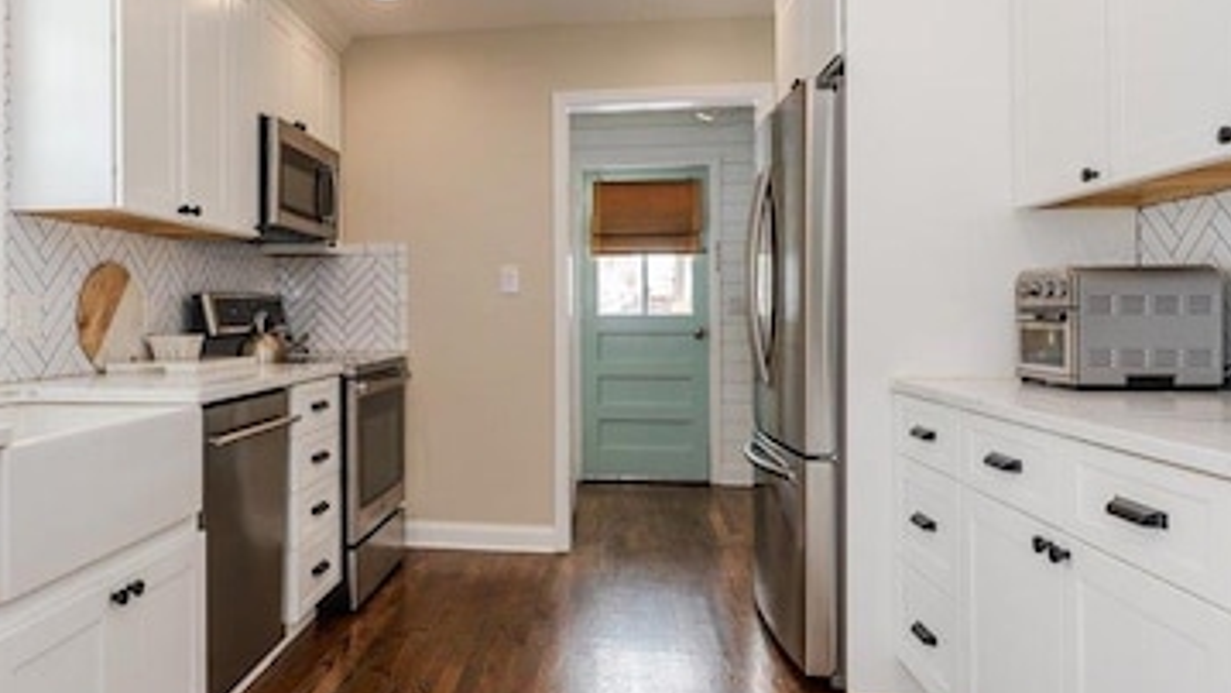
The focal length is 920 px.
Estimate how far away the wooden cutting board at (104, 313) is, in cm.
288.1
